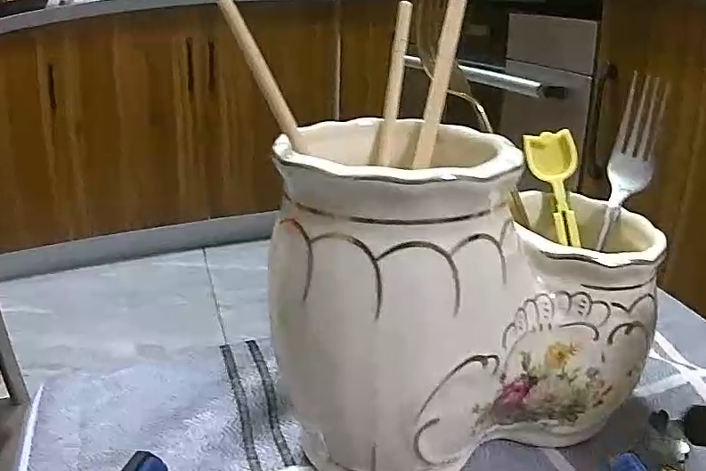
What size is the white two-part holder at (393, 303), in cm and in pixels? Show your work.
Physical span ~ 13.7 cm
Opposite edges: (463, 466), (470, 128)
Span in the image = sqrt((470 - 463)**2 + (466 - 128)**2) = 338 px
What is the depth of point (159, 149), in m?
1.425
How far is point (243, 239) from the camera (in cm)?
166.0
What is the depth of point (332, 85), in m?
1.536
